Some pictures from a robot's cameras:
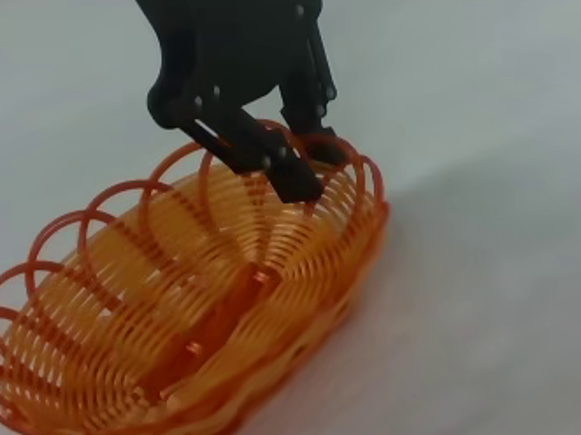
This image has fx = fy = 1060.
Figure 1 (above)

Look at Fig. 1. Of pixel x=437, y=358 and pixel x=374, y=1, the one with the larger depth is pixel x=374, y=1.
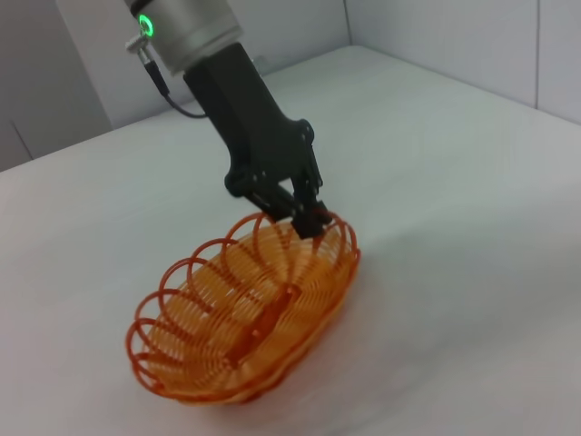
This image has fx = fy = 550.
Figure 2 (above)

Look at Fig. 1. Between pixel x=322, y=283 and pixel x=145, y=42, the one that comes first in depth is pixel x=322, y=283.
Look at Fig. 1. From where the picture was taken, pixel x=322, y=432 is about 42cm away.
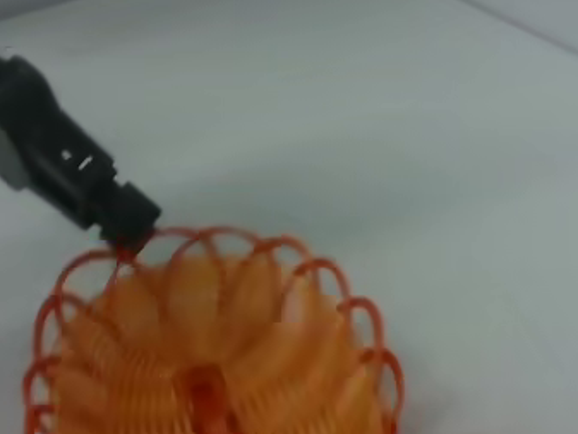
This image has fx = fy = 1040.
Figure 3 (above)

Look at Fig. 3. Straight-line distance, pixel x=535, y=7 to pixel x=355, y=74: 13cm.
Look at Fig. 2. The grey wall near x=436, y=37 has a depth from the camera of 74cm.
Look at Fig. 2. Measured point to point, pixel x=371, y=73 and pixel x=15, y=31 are 62cm apart.
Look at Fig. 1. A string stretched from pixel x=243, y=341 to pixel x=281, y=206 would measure 8cm.
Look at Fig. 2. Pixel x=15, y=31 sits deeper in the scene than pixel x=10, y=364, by 48cm.
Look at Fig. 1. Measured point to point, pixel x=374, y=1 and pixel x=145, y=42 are 16cm apart.
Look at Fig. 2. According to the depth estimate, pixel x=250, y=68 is 37cm from the camera.
